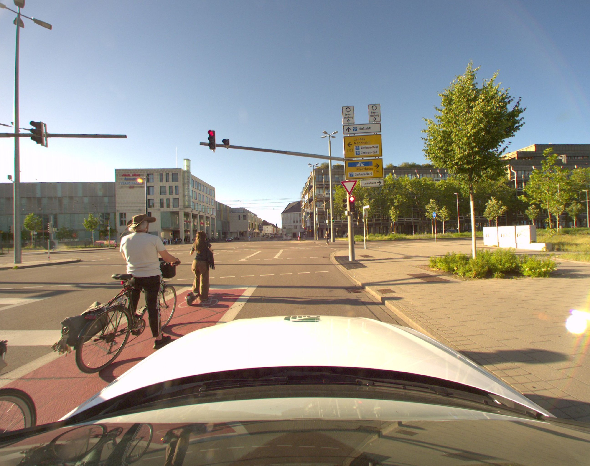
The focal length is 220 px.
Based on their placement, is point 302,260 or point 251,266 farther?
point 302,260

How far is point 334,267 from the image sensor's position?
31.4 ft

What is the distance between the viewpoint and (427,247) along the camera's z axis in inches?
675

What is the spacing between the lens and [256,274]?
26.8 feet

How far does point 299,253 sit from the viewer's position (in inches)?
630

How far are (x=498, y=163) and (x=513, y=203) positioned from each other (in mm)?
73296

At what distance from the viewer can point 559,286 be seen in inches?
191

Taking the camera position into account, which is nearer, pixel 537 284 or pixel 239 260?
pixel 537 284

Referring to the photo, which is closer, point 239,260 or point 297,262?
point 297,262

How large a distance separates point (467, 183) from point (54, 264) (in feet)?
65.1

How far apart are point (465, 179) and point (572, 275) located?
3597 mm

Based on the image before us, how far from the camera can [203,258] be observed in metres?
5.16

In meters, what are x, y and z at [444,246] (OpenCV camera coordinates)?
(11.08, 1.13, 16.87)

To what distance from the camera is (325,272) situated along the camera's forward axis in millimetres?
8327

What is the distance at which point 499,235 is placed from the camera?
50.0 feet

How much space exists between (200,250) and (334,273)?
4870 mm

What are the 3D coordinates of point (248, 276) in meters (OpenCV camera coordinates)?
(-1.80, 1.55, 7.81)

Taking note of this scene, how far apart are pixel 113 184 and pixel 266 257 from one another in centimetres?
6871

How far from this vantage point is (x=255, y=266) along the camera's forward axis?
10.2 metres

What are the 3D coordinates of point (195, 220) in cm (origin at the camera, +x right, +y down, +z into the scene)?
(-3635, -398, 7738)

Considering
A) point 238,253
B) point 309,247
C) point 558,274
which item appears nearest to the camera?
point 558,274

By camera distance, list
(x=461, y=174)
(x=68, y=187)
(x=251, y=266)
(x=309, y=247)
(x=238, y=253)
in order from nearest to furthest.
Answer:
(x=461, y=174) < (x=251, y=266) < (x=238, y=253) < (x=309, y=247) < (x=68, y=187)

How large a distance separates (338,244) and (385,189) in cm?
3966
